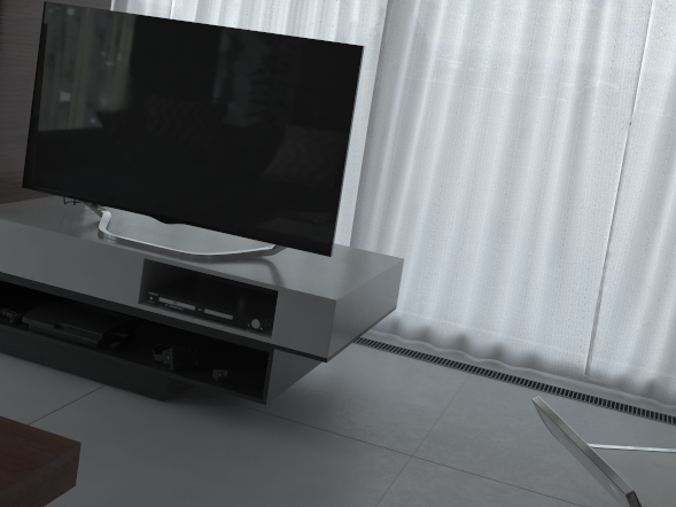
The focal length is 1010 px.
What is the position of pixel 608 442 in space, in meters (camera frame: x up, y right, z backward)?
(-0.67, 0.97, -3.89)

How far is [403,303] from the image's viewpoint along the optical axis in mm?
4752

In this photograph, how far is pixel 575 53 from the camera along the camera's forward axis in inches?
172

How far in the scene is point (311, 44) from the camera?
130 inches

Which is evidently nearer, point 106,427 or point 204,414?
point 106,427

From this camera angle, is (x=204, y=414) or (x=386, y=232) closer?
(x=204, y=414)

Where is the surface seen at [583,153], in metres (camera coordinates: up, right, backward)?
(0.43, 1.03, -4.39)

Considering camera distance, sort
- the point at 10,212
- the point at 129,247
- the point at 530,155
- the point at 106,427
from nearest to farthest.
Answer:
the point at 106,427, the point at 129,247, the point at 10,212, the point at 530,155

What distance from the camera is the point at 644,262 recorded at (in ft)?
14.3

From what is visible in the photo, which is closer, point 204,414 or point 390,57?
point 204,414

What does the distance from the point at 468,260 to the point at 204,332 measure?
1.65m

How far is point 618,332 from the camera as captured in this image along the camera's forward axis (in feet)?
14.6

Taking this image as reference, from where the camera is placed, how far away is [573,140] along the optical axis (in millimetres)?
4352

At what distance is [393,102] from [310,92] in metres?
1.37

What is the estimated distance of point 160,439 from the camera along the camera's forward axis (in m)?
3.18

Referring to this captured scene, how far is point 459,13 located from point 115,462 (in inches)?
100

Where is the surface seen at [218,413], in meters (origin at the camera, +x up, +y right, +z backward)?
(-0.54, -0.41, -3.48)

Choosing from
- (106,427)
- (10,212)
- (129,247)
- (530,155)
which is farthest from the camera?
(530,155)

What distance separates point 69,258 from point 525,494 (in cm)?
166

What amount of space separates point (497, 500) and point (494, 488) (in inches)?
3.5

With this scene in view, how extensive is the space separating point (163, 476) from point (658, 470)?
153cm

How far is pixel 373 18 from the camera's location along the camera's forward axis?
4.61 meters

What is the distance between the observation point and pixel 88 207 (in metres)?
3.78
